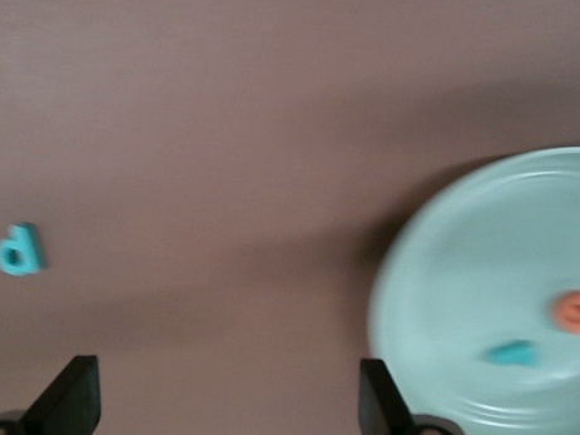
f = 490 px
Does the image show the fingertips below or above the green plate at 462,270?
below

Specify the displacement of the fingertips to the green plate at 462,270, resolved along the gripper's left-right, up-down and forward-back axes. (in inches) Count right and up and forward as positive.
(5.1, 0.0, 4.9)

